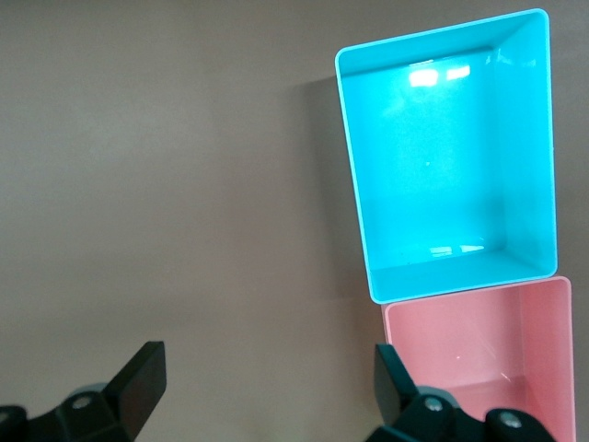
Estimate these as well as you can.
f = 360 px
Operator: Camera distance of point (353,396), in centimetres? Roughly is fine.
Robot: ~60 cm
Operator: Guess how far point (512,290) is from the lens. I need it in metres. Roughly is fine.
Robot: ~0.56 m
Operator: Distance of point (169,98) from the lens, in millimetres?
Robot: ~518 mm
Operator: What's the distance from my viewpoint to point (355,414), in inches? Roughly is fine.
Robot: ~24 in
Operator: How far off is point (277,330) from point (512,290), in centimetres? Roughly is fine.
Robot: ~38 cm
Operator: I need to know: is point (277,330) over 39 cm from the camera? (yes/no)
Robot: yes
